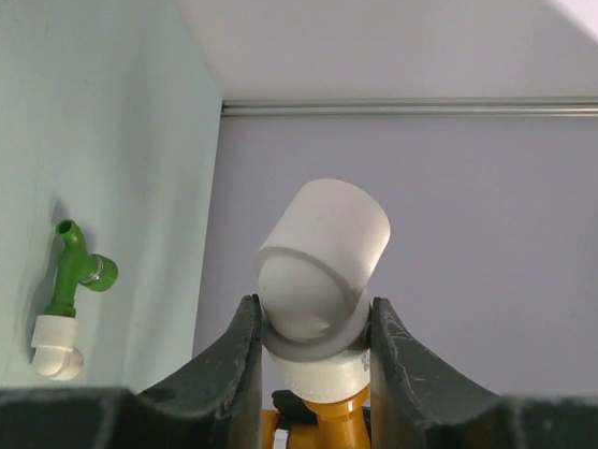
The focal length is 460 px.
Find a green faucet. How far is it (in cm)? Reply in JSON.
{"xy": [88, 270], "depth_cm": 47.3}
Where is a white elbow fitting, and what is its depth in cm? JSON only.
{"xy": [57, 356], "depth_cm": 42.5}
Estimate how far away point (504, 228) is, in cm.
93.5
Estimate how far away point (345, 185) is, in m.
0.14
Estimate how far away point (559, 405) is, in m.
0.04
